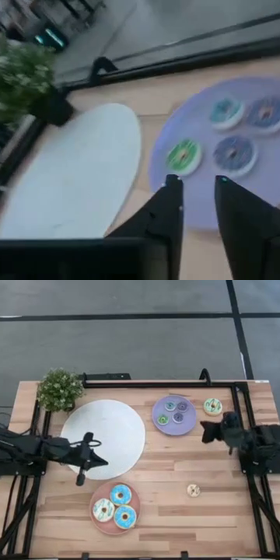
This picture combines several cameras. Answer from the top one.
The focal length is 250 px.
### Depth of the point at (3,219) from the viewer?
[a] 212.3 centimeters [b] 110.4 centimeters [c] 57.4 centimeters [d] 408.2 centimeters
c

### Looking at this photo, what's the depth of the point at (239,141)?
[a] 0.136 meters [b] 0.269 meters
b

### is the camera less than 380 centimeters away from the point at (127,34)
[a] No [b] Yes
b

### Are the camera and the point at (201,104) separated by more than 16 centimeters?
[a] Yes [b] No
a

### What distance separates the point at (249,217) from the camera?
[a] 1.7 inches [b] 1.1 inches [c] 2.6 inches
c

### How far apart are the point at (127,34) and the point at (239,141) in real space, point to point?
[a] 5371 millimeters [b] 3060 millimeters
b

